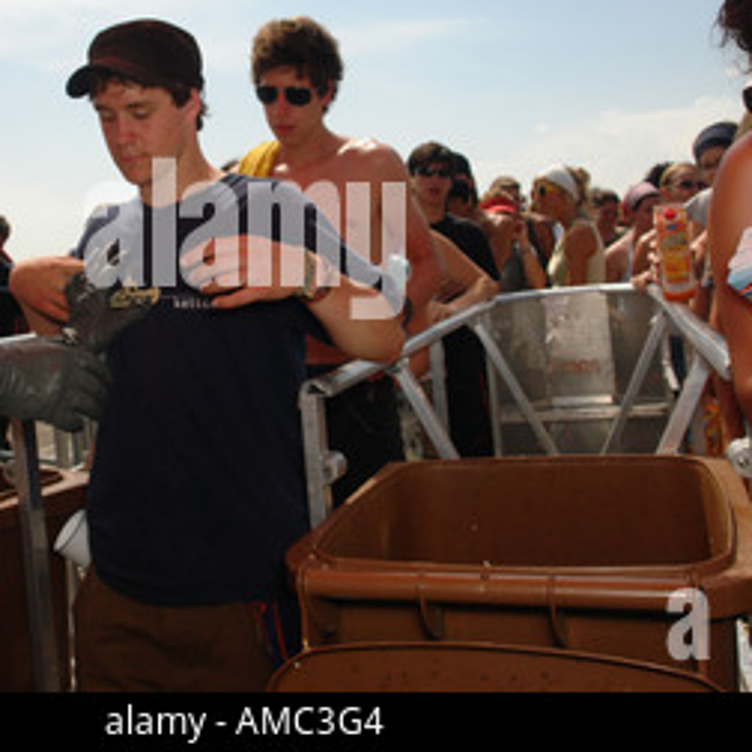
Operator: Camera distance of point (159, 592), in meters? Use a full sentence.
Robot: The picture puts point (159, 592) at a depth of 2.00 metres.
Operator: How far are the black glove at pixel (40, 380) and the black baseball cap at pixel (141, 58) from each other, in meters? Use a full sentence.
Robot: The actual distance between the black glove at pixel (40, 380) and the black baseball cap at pixel (141, 58) is close to 0.67 metres.
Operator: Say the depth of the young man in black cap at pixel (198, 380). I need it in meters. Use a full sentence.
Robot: The young man in black cap at pixel (198, 380) lies at roughly 2.02 metres from the camera.
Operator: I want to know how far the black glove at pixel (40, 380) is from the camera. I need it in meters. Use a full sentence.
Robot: The black glove at pixel (40, 380) sits 1.79 metres from the camera.
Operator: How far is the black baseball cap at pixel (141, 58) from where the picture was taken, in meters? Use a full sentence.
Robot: From where the picture was taken, the black baseball cap at pixel (141, 58) is about 2.15 metres away.
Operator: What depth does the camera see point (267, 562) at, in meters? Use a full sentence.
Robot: The camera sees point (267, 562) at a depth of 1.98 metres.
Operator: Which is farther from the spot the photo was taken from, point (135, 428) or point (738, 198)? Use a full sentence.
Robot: Checking point (135, 428) against point (738, 198), the farther from the camera turns out to be point (135, 428).
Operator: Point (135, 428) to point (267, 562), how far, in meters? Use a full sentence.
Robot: Measured in 3D, the distance from point (135, 428) to point (267, 562) is 0.31 metres.
